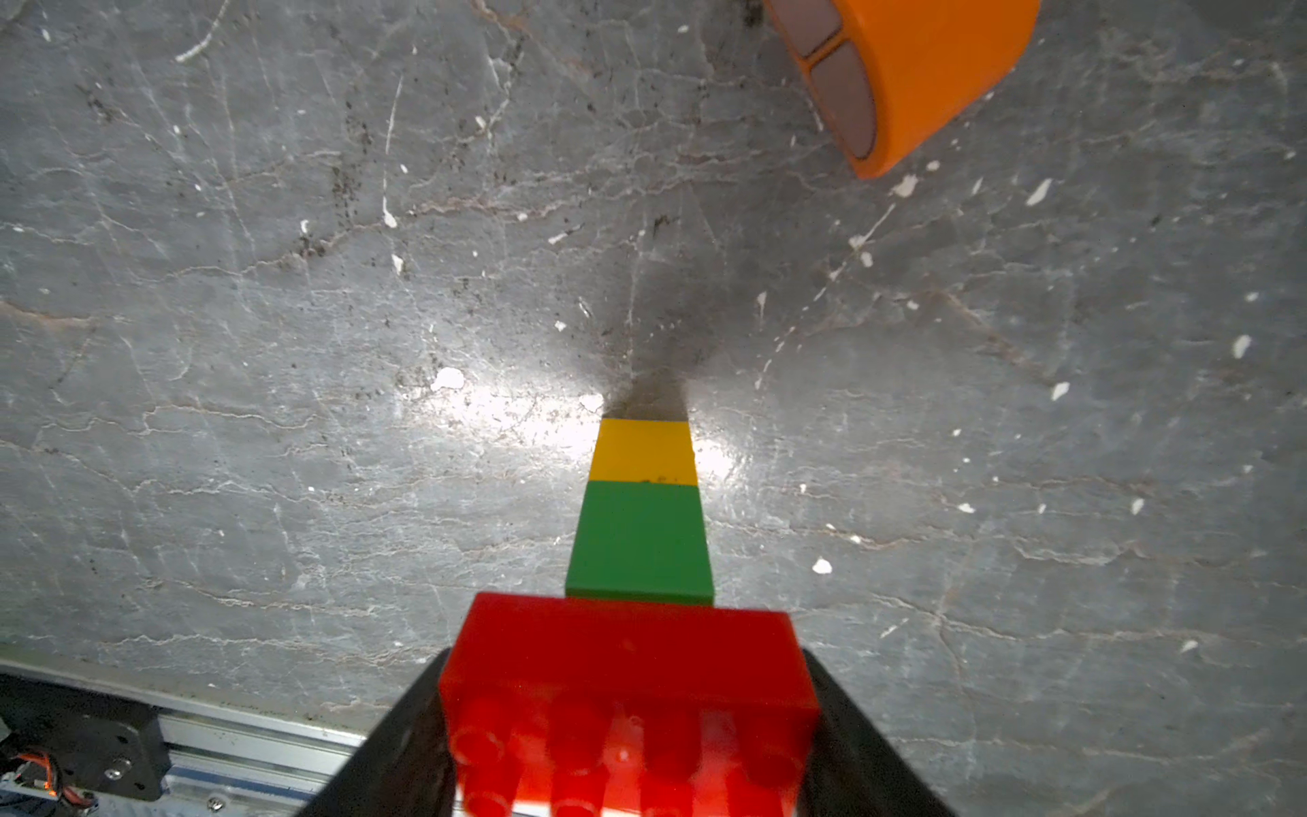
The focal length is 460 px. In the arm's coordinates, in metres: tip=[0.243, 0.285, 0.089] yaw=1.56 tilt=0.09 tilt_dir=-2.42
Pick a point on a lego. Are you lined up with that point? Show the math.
Lego: pixel (642, 707)
Spot straight below the gripper: (632, 670)
Gap right in the image ≈ 0.003 m
Gap up in the image ≈ 0.011 m (measured parallel to the ground, though from here the point appears below the landing spot)
Image right, in the arm's axes = (cos(yaw), sin(yaw)) = (cos(1.56), sin(1.56)) = (0.011, 1.000)
Image up, in the arm's axes = (-sin(yaw), cos(yaw)) = (-1.000, 0.011)
Move = gap right * image right + gap up * image up = 0.003 * (0.011, 1.000) + 0.011 * (-1.000, 0.011) = (-0.011, 0.003) m
New position = tip + move = (0.243, 0.285) + (-0.011, 0.003) = (0.232, 0.288) m
Length of the move = sqrt((-0.011)^2 + 0.003^2) = 0.011 m
Lined up (within 0.02 m)? 0.011 < 0.02, so yes
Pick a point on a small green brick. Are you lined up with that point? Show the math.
Small green brick: pixel (642, 542)
Spot straight below the gripper: (632, 670)
Gap right in the image ≈ 0.001 m
Gap up in the image ≈ 0.013 m
Image right, in the arm's axes = (cos(yaw), sin(yaw)) = (cos(1.56), sin(1.56)) = (0.011, 1.000)
Image up, in the arm's axes = (-sin(yaw), cos(yaw)) = (-1.000, 0.011)
Move = gap right * image right + gap up * image up = 0.001 * (0.011, 1.000) + 0.013 * (-1.000, 0.011) = (-0.013, 0.001) m
New position = tip + move = (0.243, 0.285) + (-0.013, 0.001) = (0.230, 0.286) m
Length of the move = sqrt((-0.013)^2 + 0.001^2) = 0.013 m
Lined up (within 0.02 m)? 0.013 < 0.02, so yes
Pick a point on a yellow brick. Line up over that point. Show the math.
Yellow brick: pixel (642, 449)
Spot straight below the gripper: (632, 670)
Gap right in the image ≈ 0.000 m
Gap up in the image ≈ 0.016 m
Image right, in the arm's axes = (cos(yaw), sin(yaw)) = (cos(1.56), sin(1.56)) = (0.011, 1.000)
Image up, in the arm's axes = (-sin(yaw), cos(yaw)) = (-1.000, 0.011)
Move = gap right * image right + gap up * image up = 0.000 * (0.011, 1.000) + 0.016 * (-1.000, 0.011) = (-0.016, 0.000) m
New position = tip + move = (0.243, 0.285) + (-0.016, 0.000) = (0.227, 0.285) m
Length of the move = sqrt((-0.016)^2 + 0.000^2) = 0.016 m
Lined up before moving (within 0.02 m)? 0.016 < 0.02, so yes
